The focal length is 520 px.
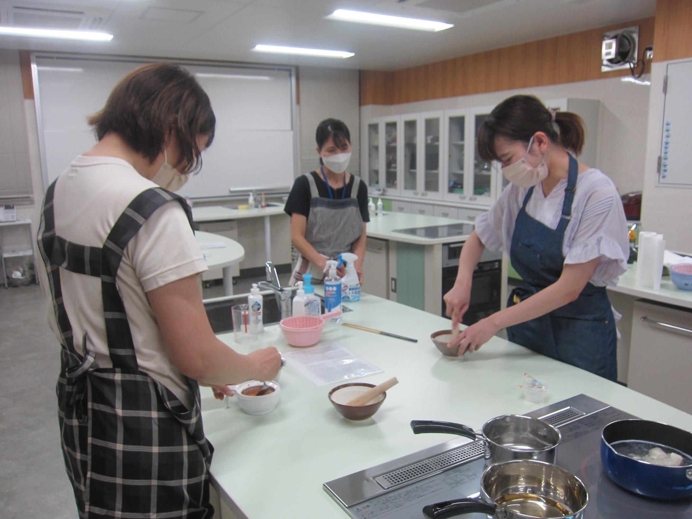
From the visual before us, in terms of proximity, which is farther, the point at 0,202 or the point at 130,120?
the point at 0,202

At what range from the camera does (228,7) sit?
13.2ft

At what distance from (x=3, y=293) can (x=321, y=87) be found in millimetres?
4674

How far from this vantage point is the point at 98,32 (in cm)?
474

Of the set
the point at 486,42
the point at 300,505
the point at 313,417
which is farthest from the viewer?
the point at 486,42

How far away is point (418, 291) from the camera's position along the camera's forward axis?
12.6 ft

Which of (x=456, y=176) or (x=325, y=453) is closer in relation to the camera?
(x=325, y=453)

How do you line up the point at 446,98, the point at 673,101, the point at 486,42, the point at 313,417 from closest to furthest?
1. the point at 313,417
2. the point at 673,101
3. the point at 486,42
4. the point at 446,98

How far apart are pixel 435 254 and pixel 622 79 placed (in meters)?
2.66

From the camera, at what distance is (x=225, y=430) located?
1234 mm

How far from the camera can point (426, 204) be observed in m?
6.51

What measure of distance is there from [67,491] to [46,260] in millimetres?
1895

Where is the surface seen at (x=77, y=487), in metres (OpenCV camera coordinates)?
(-0.56, 0.48, 1.09)

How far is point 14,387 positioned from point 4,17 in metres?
2.86

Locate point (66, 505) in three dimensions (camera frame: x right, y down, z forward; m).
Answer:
(-1.24, 1.09, 2.31)

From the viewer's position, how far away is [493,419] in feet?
3.65

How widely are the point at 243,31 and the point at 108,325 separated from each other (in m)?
4.56

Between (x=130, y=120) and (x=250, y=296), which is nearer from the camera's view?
(x=130, y=120)

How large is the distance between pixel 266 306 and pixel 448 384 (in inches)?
40.8

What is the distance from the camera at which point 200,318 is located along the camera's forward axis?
0.96m

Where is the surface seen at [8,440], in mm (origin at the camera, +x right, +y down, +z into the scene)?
(-1835, 984, 2828)

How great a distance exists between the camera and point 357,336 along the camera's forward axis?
186cm

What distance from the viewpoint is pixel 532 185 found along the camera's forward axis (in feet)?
5.47
